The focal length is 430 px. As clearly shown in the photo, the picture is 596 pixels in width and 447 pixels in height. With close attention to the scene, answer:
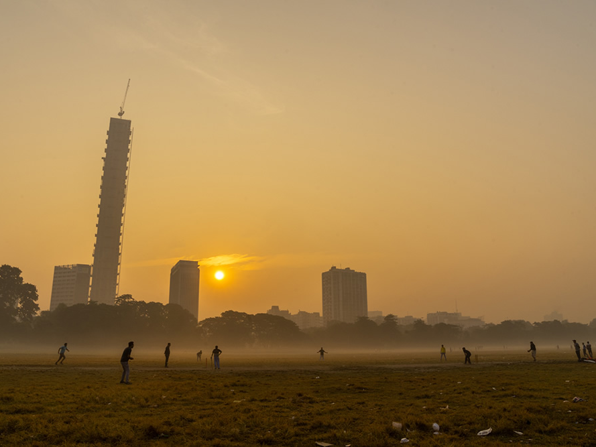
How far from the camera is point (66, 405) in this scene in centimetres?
1702

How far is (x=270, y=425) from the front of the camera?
543 inches

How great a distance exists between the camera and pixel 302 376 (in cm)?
3171

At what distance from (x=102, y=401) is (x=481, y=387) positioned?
19.1 metres

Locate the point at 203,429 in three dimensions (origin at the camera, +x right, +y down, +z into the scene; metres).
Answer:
(-2.86, 6.25, 12.91)

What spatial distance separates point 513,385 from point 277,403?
14.0 meters

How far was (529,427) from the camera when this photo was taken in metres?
13.3

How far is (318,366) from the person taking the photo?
45.9 meters

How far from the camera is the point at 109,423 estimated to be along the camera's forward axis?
1351 cm

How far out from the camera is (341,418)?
14.7 metres

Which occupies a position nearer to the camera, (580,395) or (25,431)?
(25,431)

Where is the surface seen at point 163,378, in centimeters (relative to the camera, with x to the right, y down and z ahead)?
(-926, 1073, 2935)

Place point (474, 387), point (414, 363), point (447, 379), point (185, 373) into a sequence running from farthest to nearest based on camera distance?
point (414, 363)
point (185, 373)
point (447, 379)
point (474, 387)

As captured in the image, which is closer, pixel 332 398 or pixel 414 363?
pixel 332 398

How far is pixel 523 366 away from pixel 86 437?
40617mm

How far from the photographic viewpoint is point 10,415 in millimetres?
14490

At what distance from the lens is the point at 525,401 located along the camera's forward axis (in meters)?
17.9

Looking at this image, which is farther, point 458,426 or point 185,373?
point 185,373

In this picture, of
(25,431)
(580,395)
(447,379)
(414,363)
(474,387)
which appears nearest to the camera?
(25,431)

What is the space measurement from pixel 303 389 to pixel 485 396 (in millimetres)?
9241

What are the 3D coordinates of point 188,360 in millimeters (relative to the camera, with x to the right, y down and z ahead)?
(-16400, 20584, 63735)

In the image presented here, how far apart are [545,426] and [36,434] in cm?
1510

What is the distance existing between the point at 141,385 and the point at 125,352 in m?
3.17
